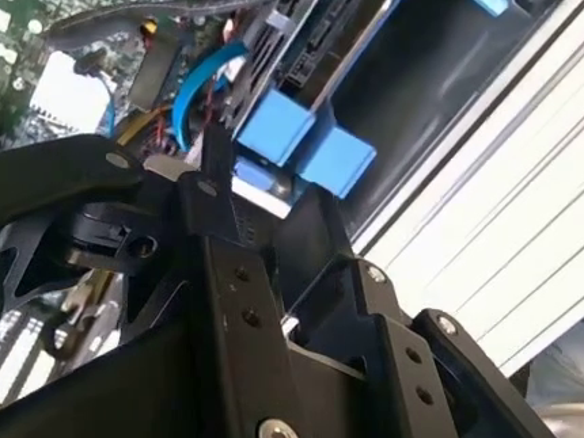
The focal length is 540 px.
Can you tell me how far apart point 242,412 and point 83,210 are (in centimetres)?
5.1

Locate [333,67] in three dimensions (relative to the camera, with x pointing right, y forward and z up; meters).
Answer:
(0.016, 0.210, 0.059)

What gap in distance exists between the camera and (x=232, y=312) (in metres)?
0.082

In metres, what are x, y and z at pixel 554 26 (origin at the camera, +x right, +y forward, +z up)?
(0.089, 0.187, 0.065)

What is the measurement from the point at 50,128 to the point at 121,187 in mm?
285

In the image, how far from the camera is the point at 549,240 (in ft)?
1.416

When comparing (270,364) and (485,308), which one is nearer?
(270,364)

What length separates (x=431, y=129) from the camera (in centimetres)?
23.0

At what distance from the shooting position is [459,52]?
0.242 meters

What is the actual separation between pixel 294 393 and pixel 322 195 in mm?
86

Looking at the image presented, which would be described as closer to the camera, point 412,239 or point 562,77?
point 562,77

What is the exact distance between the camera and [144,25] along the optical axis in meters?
0.141

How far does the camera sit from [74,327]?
391 millimetres

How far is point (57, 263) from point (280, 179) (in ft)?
0.476

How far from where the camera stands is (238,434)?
0.210 ft

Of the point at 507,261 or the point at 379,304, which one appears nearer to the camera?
the point at 379,304

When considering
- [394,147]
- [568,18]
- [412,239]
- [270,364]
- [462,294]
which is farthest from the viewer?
[462,294]

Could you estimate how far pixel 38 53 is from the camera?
324 millimetres

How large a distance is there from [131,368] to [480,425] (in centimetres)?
6.9

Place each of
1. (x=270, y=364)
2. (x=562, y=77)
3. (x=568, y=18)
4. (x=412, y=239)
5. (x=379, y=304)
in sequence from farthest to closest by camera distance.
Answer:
(x=412, y=239) → (x=562, y=77) → (x=568, y=18) → (x=379, y=304) → (x=270, y=364)

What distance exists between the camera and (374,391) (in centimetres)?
9.2

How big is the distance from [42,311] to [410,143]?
334 millimetres

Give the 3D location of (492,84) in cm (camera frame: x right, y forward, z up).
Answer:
(7.3, 20.1, 4.9)
